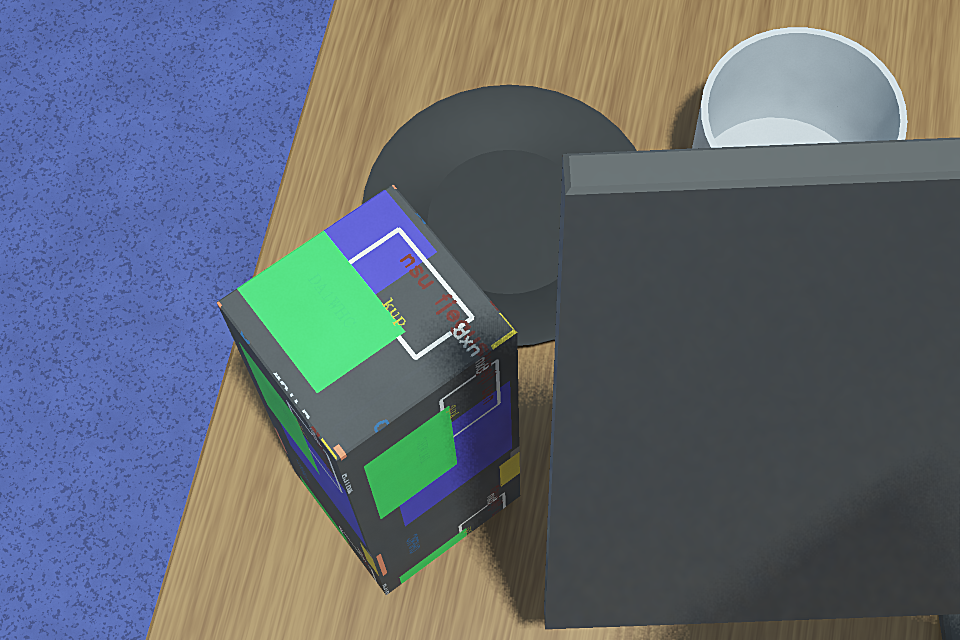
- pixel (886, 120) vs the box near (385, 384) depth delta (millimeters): 185
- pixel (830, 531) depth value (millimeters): 456
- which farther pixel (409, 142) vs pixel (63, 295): pixel (63, 295)
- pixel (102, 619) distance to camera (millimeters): 1364
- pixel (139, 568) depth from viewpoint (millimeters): 1382
